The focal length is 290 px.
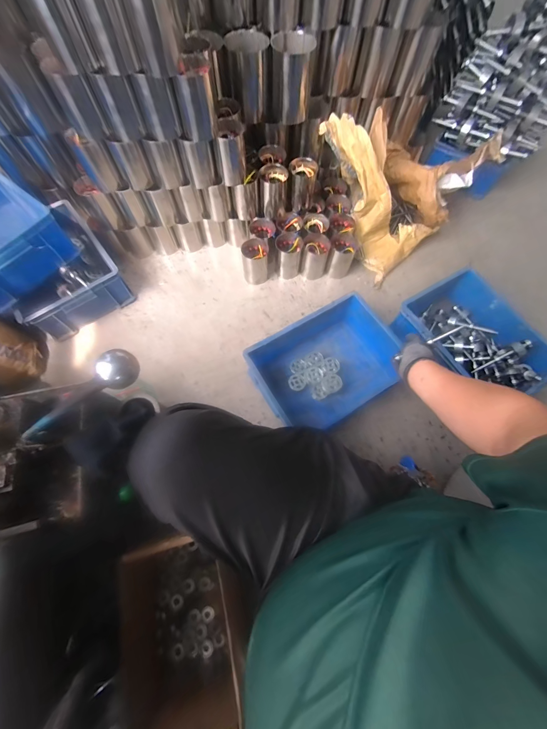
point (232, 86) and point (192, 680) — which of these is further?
point (232, 86)

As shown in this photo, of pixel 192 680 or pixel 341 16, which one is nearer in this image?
pixel 192 680

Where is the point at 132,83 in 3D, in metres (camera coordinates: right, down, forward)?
(-0.307, -0.611, 0.626)

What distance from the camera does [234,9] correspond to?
0.739 meters

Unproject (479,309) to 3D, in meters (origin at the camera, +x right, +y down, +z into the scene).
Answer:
(0.630, -0.169, 0.882)

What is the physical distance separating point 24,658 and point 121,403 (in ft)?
1.369

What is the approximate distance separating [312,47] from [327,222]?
41.7 centimetres

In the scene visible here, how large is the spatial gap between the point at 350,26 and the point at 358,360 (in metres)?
0.905

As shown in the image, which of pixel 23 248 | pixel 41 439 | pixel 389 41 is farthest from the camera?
pixel 389 41

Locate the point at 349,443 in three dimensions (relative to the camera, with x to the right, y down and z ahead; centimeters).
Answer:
(21.3, 22.1, 80.3)

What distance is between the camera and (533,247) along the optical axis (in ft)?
3.746

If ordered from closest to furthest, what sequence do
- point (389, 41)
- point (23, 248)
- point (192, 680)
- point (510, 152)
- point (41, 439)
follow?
1. point (41, 439)
2. point (192, 680)
3. point (23, 248)
4. point (389, 41)
5. point (510, 152)

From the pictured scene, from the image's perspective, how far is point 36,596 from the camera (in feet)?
1.268

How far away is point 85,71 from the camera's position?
60.0 centimetres

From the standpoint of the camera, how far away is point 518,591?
16.5 cm

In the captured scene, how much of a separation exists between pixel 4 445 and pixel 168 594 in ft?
1.512

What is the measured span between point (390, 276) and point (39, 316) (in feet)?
3.561

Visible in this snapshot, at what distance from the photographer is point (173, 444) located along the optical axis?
0.337m

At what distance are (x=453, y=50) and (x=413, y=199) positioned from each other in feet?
1.838

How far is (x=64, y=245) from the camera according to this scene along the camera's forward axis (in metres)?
0.798

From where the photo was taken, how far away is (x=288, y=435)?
0.426 meters

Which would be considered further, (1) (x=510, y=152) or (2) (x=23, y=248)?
(1) (x=510, y=152)

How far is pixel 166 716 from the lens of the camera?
54.0cm
